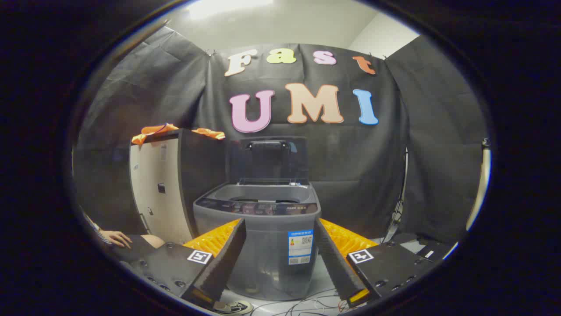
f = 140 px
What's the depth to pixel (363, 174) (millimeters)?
843 millimeters
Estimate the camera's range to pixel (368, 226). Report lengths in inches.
35.3 inches
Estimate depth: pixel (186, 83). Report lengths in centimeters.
63.6 centimeters
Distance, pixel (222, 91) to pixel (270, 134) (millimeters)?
526 millimeters
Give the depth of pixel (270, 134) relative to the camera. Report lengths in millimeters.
843 millimeters
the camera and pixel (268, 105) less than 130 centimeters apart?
Yes
